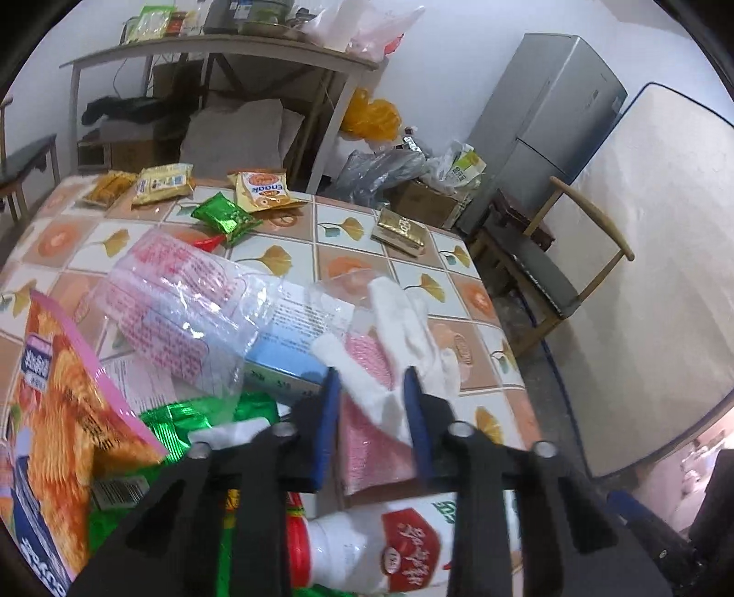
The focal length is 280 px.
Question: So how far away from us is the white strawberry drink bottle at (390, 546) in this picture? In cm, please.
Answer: It's 9.2 cm away.

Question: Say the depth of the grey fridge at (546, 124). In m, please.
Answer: Estimated at 1.086 m.

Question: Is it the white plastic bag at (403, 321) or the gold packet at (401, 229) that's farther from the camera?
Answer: The gold packet sits farther back.

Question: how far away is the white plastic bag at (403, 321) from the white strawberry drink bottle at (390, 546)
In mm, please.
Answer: Just about 121 mm.

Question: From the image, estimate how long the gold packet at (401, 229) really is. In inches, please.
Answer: Somewhere around 3.0 in.

